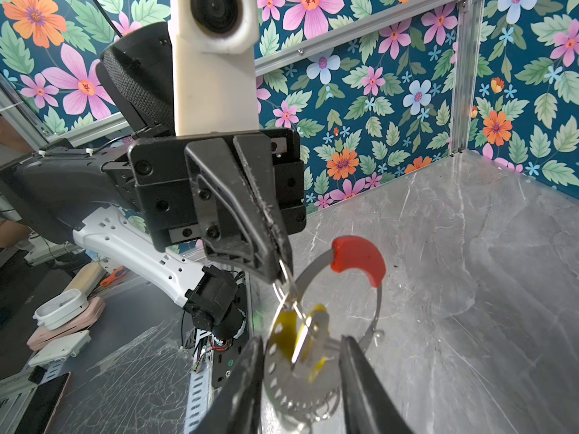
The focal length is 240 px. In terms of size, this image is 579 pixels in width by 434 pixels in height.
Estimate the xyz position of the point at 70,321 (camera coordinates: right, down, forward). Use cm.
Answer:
(-54.6, 24.3, 64.7)

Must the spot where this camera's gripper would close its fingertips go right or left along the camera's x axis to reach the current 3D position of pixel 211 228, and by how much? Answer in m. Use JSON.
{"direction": "left", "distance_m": 0.047}

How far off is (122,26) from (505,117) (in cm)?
89.6

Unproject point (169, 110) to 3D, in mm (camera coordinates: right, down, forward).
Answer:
(-91, -76, 188)

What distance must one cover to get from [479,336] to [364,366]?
419 millimetres

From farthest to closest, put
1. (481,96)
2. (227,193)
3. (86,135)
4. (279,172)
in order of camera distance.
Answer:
(481,96)
(86,135)
(279,172)
(227,193)

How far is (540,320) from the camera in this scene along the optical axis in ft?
1.164

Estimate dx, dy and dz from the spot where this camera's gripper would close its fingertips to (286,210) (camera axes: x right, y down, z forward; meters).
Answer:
(-0.005, -0.052, 0.074)

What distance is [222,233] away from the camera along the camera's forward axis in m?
0.139

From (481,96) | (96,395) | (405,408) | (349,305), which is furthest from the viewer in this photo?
(481,96)

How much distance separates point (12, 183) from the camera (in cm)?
30.3

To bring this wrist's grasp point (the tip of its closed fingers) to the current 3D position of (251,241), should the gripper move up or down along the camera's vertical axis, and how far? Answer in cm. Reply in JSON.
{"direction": "up", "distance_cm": 3.9}

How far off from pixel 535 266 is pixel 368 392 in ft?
1.773

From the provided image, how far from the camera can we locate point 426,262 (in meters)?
0.489

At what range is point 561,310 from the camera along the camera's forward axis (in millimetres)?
354

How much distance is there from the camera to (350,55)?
58.8 cm

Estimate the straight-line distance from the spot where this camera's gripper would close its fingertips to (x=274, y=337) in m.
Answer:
0.010

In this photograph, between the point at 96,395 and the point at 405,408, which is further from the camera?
the point at 96,395

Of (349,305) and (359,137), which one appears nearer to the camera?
(349,305)

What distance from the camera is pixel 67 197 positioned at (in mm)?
295

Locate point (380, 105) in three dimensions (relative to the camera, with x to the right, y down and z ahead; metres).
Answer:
(0.257, -0.295, 0.667)

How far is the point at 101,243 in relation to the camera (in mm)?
381

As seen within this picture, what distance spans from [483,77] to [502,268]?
1.599 feet

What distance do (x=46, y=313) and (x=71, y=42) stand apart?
1.923ft

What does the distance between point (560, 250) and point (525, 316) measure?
0.523ft

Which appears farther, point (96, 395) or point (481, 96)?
point (481, 96)

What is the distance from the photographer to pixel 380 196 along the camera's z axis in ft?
2.247
